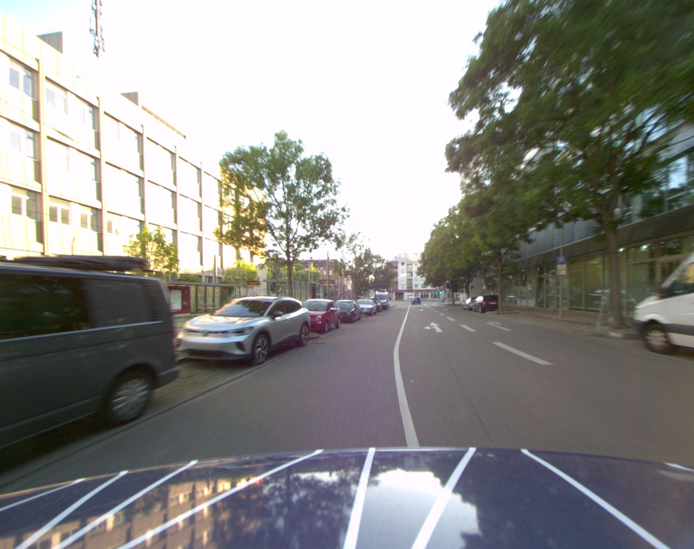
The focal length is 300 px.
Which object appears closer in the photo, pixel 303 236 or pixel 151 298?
pixel 151 298

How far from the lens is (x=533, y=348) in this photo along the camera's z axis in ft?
26.7

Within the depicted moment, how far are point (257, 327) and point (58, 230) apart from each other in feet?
95.6

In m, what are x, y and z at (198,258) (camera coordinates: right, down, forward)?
(-19.63, -1.94, 42.21)

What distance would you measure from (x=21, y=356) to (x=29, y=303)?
1.87 ft

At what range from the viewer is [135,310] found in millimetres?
4187

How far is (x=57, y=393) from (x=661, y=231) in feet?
56.7

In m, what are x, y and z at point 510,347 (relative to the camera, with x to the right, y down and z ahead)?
(5.05, 2.22, 8.54)

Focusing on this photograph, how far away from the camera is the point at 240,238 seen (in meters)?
10.5

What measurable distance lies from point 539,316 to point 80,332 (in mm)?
20324

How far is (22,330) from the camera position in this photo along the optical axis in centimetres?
309

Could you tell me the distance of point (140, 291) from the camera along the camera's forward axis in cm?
434

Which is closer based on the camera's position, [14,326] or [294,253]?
[14,326]

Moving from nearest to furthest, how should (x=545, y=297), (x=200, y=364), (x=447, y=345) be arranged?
(x=200, y=364)
(x=447, y=345)
(x=545, y=297)

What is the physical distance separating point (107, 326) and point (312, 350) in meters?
6.52

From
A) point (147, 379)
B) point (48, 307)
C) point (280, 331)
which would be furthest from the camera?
point (280, 331)

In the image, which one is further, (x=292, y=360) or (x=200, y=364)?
(x=292, y=360)

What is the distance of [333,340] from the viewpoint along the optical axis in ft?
39.1

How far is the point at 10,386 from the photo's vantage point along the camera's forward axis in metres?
2.81

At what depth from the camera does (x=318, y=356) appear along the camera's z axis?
28.6 feet

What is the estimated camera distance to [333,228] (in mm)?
10506

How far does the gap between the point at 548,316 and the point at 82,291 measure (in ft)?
66.9

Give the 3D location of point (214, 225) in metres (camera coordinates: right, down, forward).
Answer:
(-4.71, -1.70, 11.40)
